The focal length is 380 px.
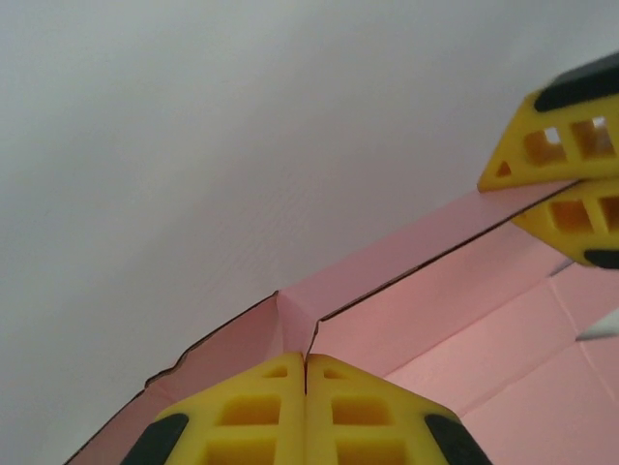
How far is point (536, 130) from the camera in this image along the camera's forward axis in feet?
0.378

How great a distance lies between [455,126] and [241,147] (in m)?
0.150

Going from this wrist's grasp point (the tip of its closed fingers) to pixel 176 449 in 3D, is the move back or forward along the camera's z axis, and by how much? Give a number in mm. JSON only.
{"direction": "back", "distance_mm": 39}

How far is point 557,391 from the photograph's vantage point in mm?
211

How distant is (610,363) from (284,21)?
0.311 metres

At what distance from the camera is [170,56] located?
0.907ft

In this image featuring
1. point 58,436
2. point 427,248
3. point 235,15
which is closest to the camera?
point 427,248

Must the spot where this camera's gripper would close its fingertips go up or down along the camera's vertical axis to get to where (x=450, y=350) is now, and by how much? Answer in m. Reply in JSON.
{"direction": "down", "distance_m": 0.032}

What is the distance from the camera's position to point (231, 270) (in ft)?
0.764

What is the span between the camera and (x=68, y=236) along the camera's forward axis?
236 mm

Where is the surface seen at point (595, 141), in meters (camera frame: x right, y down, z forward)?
(0.083, -0.026, 0.107)

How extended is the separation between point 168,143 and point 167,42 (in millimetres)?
85

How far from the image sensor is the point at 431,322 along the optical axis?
0.201m

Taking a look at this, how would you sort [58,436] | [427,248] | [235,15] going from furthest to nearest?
[235,15] > [58,436] > [427,248]

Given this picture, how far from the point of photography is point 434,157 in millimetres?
258

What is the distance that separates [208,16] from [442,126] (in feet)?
0.637

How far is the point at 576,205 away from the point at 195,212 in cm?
20.0

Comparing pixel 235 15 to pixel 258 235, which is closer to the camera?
pixel 258 235

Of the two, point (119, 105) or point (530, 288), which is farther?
point (119, 105)

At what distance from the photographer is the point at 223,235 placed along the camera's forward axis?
0.239 m

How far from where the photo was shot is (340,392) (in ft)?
0.233

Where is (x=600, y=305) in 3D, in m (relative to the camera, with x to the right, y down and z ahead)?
(0.172, 0.043, 0.220)

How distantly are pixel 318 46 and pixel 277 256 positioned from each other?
0.163m

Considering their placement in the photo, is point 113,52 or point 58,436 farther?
point 113,52

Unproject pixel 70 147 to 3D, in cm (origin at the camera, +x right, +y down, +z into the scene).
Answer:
(-15.9, -5.7, 25.4)

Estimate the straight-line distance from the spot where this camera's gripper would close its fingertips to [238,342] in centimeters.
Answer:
13.7

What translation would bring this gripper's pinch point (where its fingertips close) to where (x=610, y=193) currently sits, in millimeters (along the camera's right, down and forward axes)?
(82, -45, 10)
